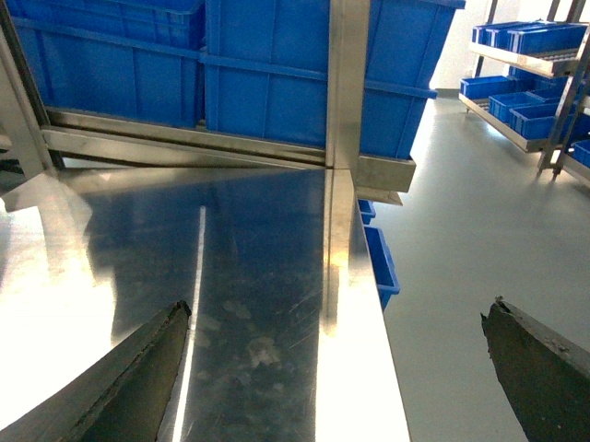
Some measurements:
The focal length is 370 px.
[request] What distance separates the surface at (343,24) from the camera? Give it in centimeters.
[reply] about 61.5 cm
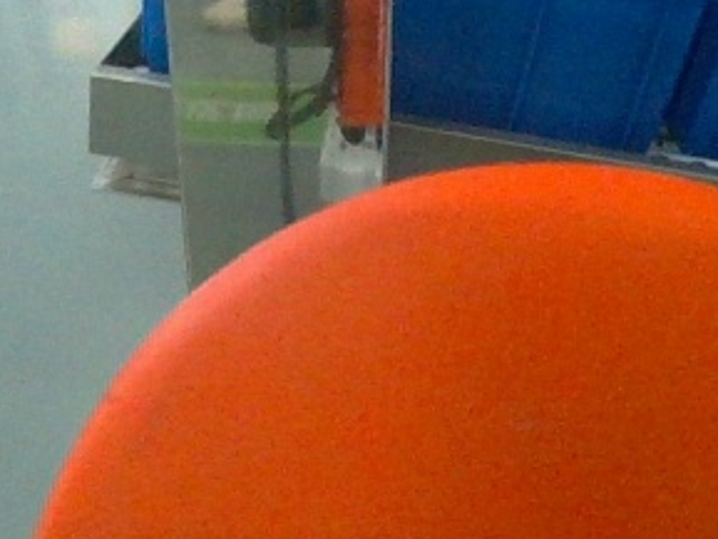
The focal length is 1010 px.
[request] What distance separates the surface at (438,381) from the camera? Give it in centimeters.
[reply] about 7.1 cm
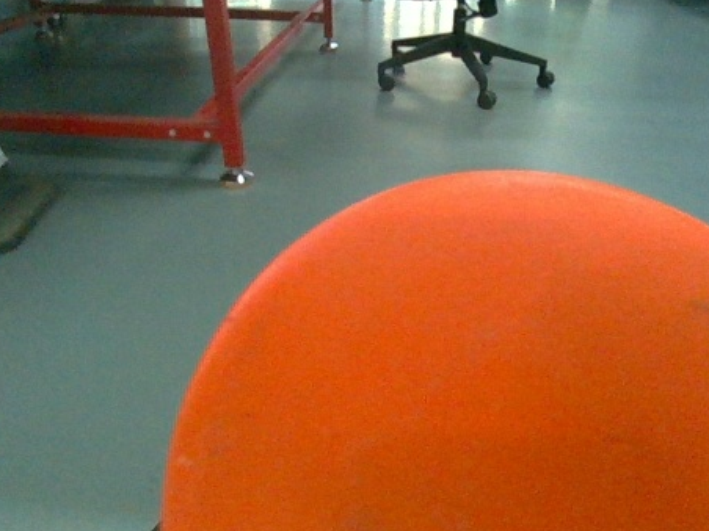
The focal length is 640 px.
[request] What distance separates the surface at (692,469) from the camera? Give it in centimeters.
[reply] about 6.6 cm
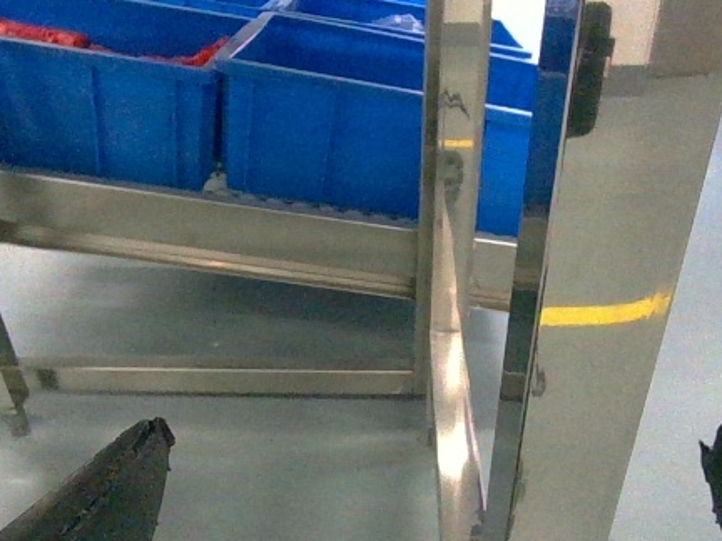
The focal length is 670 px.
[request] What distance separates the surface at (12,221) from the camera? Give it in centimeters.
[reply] about 88.2 cm
